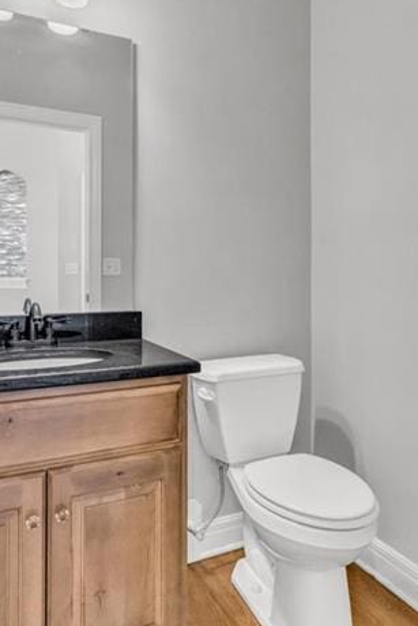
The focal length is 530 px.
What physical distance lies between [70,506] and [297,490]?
66 centimetres

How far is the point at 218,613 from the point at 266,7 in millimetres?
2251

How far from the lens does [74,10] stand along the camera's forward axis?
174 centimetres

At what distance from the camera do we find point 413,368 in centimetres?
179

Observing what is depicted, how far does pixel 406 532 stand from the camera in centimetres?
185

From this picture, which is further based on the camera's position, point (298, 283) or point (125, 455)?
point (298, 283)

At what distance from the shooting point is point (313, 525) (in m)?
1.47

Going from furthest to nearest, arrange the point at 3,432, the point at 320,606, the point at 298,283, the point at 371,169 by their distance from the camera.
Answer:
the point at 298,283, the point at 371,169, the point at 320,606, the point at 3,432

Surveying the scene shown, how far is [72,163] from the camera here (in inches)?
70.8

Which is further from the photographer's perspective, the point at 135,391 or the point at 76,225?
the point at 76,225

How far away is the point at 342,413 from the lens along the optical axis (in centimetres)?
214

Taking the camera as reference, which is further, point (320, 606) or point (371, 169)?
point (371, 169)

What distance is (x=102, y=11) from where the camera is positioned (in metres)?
1.79

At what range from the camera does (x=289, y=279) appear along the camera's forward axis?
223 cm

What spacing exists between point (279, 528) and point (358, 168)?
130 cm

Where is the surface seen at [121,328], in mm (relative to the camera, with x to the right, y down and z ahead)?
(-306, 49, 1914)

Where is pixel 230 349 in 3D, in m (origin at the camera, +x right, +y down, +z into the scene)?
(0.09, 0.14, 2.13)

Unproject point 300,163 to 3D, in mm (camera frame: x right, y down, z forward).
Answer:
(394, -644, 2215)

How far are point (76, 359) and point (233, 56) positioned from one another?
4.31 ft

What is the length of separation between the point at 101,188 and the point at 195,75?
580mm

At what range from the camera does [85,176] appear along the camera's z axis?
182cm

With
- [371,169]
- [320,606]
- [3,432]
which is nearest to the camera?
[3,432]

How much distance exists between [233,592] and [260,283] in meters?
1.12
